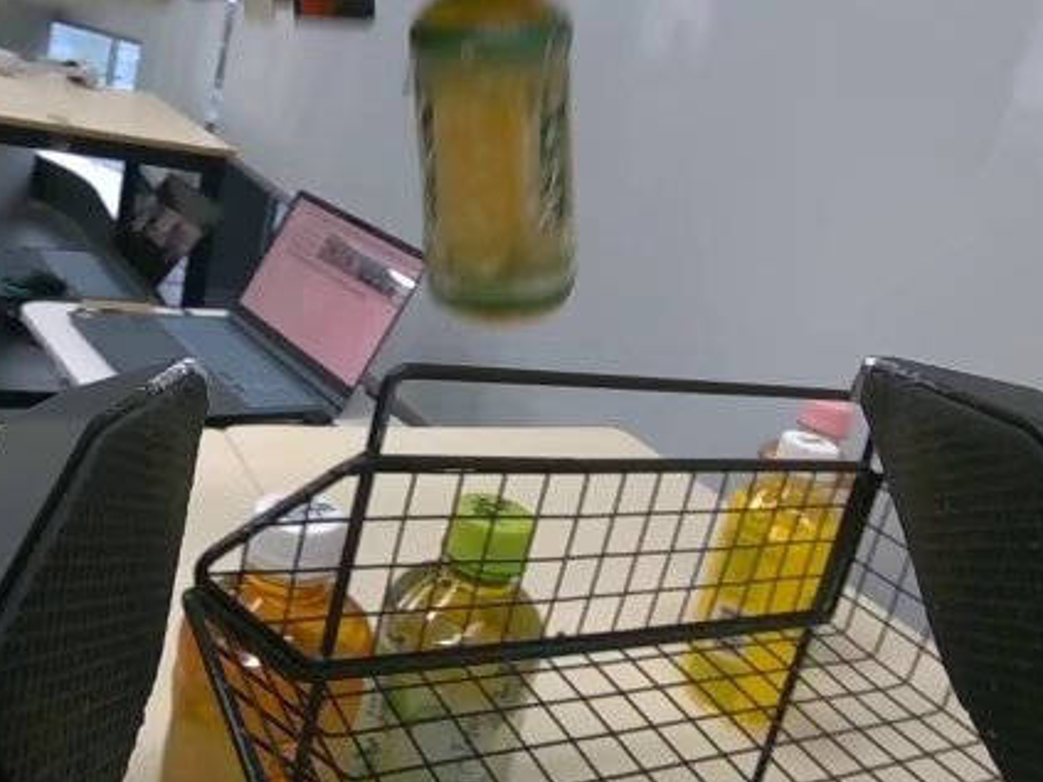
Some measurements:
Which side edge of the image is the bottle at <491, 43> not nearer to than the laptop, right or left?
Left
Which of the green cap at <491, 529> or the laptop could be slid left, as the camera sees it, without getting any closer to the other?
The laptop
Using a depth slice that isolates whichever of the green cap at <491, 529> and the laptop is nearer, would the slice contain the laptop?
No
